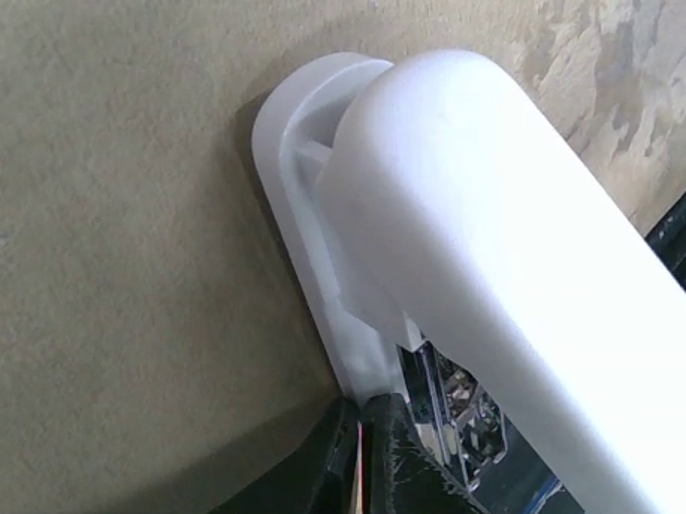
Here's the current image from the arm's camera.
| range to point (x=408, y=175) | 8.2 cm |
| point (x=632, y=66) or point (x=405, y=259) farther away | point (x=632, y=66) |
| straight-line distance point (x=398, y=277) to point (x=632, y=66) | 16.3 cm |
